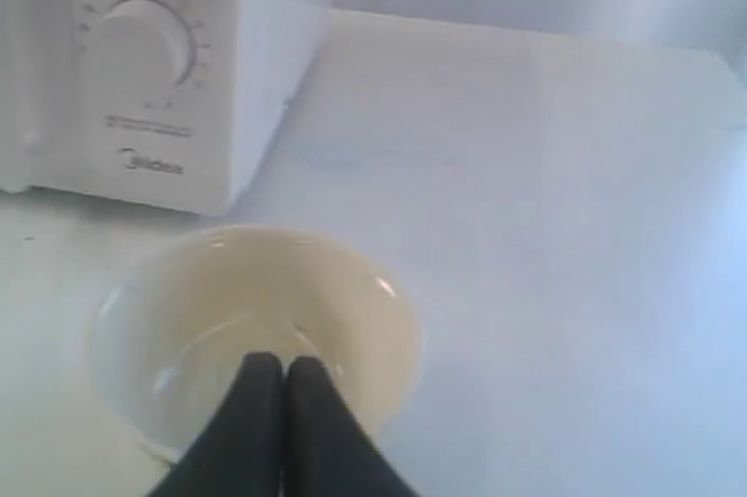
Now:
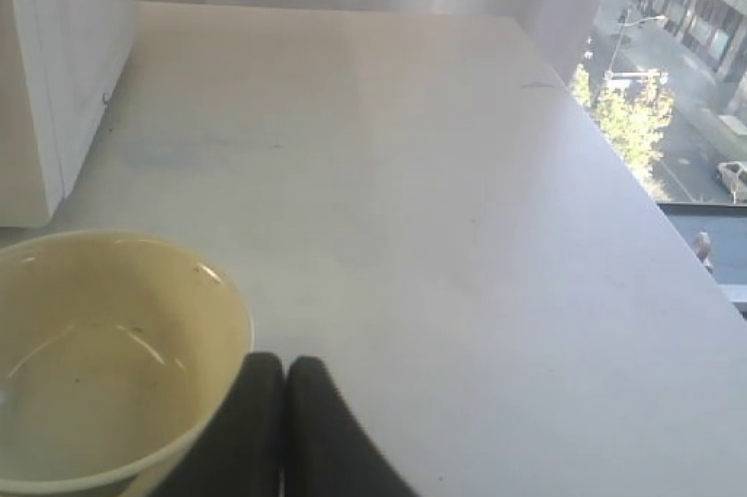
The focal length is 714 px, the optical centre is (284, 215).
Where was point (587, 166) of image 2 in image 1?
out of view
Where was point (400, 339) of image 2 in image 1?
[569, 384]
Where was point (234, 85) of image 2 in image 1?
[411, 98]
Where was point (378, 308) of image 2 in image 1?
[547, 348]
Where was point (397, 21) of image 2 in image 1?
[588, 48]
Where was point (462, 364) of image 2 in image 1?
[637, 423]
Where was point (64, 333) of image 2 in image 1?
[235, 320]
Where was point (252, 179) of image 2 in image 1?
[422, 195]
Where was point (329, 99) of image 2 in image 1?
[508, 123]
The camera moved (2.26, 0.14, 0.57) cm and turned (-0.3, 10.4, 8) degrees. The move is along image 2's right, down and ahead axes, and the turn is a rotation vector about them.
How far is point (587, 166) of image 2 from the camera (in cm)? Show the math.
Same point in image 1: out of view, so can't triangulate
Depth by eye ≈ 48.1 cm
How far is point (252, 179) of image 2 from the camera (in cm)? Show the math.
Same point in image 1: (422, 195)
Lens distortion: small
Without the rotation = (422, 195) rotated by (0.3, -10.4, -8) degrees = (287, 182)
Disparity in x = 287 - 252 = 35 px
Pixels from centre = 287 - 284 = 3 px
Depth = (focal length · move right - pixels from centre · move ahead) / disparity = (714 · 2.26 - 3 · 0.57) / 35 = (1613.64 - 1.71) / 35 = 1611.93 / 35 = 46.1 cm
